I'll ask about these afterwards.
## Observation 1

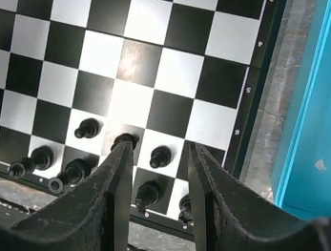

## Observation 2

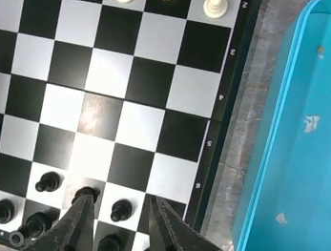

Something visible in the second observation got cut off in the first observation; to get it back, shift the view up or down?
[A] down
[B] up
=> B
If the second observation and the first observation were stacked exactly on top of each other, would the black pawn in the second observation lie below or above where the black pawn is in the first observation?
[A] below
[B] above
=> A
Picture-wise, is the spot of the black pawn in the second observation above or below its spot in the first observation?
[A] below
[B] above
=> A
